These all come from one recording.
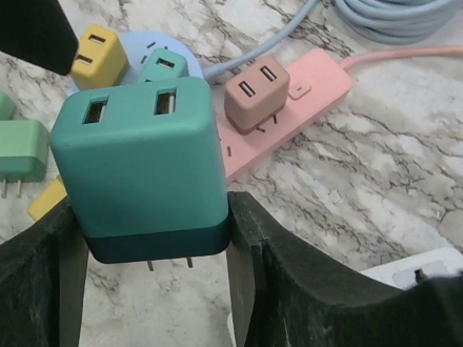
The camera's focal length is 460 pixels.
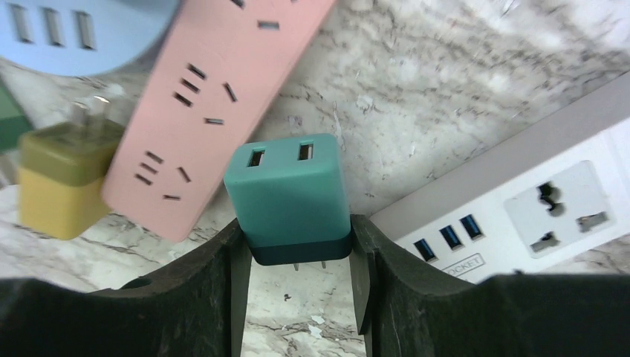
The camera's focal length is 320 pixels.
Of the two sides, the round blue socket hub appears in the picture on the left.
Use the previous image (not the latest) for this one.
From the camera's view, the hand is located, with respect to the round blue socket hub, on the right.
